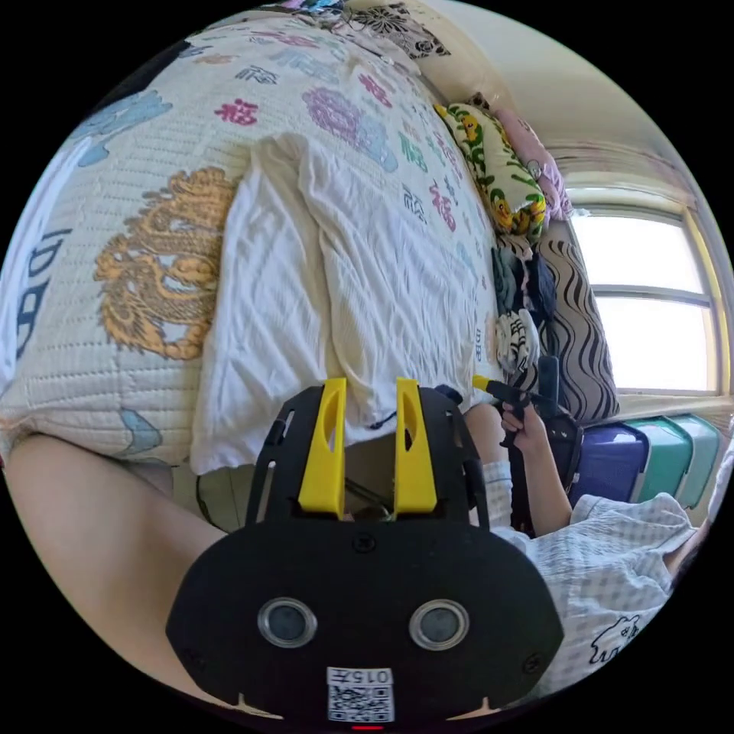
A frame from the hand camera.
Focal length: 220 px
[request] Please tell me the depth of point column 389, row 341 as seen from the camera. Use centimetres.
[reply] 25.7
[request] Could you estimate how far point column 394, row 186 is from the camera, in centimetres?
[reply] 26.4
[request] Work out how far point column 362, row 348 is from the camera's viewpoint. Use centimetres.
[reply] 21.2
